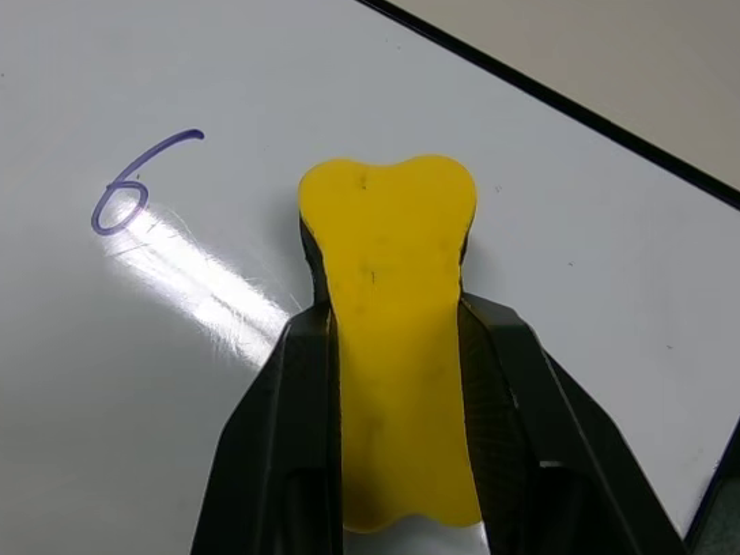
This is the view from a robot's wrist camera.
Q: Is the surface at column 106, row 354 nearer than 180 millimetres to the camera or not?
A: Yep
Q: Which is nearest the camera out of the surface at column 735, row 317 and the eraser at column 388, row 237? Reply in plain English.
A: It's the eraser at column 388, row 237.
Q: How far does the surface at column 630, row 158 lie from the point of view of this shot? Reply in plain English.
A: Roughly 143 millimetres.
Q: Let me know the depth of the surface at column 559, row 301. Reply in plain English.
A: About 126 millimetres from the camera.
Q: How far is the surface at column 678, row 233 from me, looking through this camera? Reply in plain English.
A: 135 millimetres from the camera.
